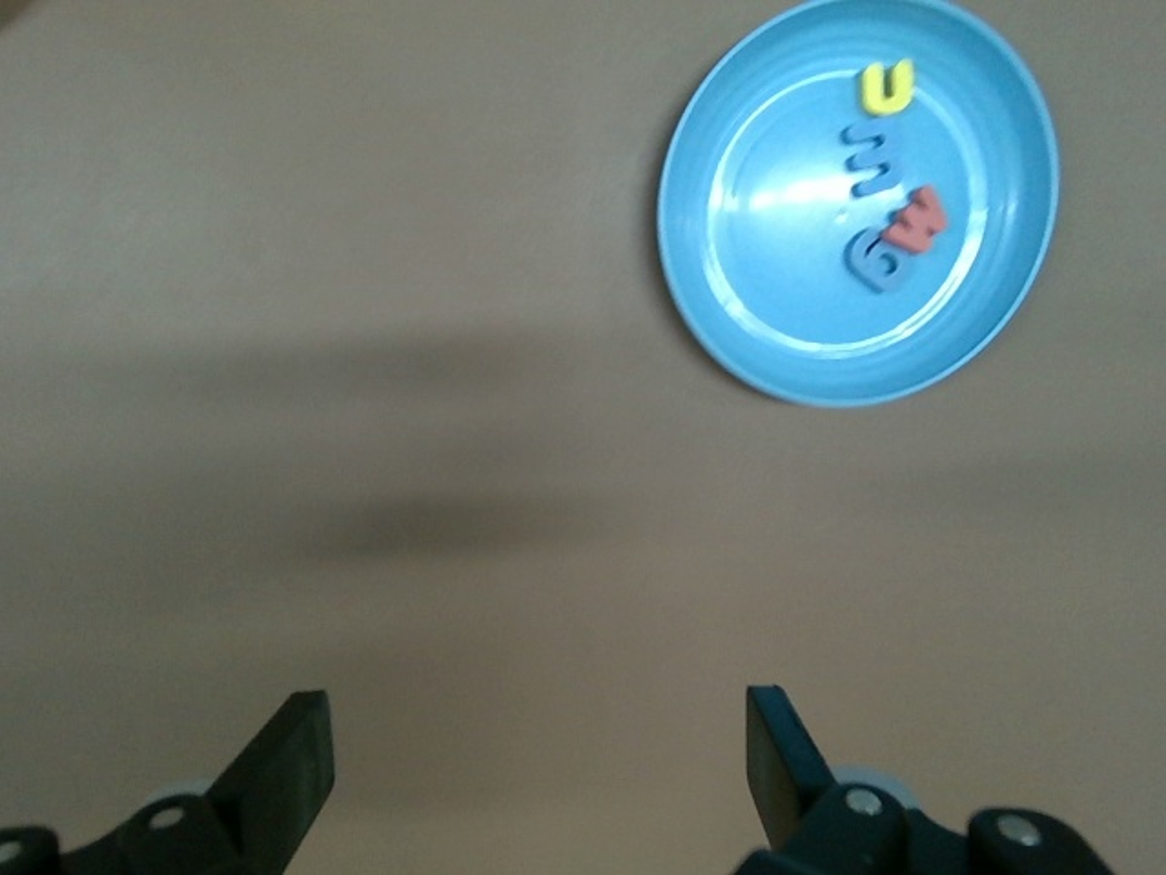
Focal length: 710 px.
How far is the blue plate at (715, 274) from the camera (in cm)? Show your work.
Actual size ≈ 19.9 cm
Edge pixels: (656, 204), (1057, 204)
Size in pixels = 1057 − 656 = 401 px
Distance = focal length × actual size / size in pixels = 710 × 19.9 / 401 = 35.2 cm
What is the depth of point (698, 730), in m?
0.446
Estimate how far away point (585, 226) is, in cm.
37.5
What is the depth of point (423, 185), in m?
0.370
